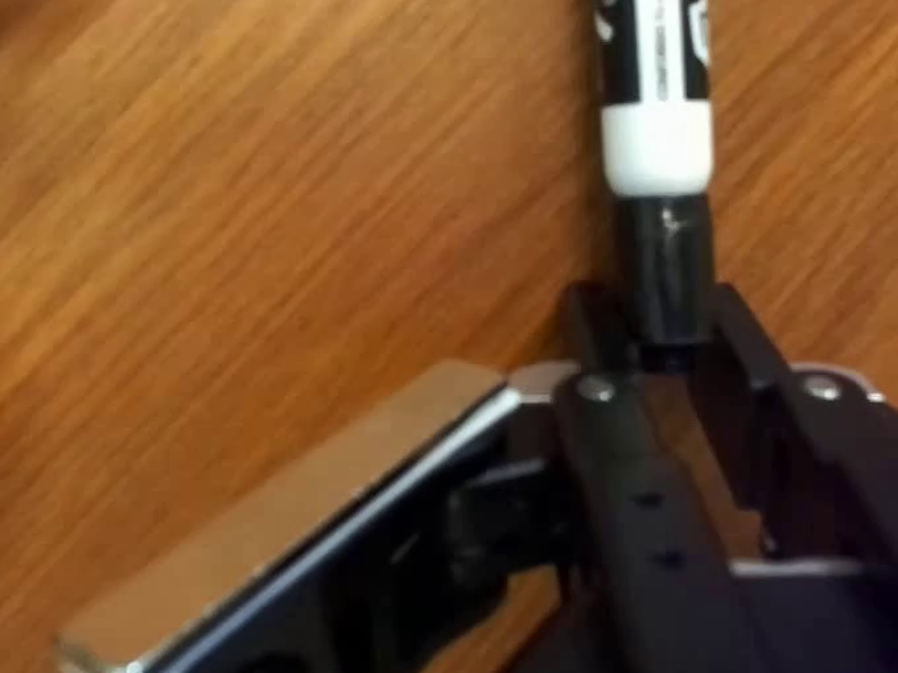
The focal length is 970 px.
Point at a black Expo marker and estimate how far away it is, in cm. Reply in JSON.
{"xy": [670, 255], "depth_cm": 15.3}
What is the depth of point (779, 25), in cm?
17.5
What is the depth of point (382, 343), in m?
0.170
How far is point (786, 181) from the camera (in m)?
0.179
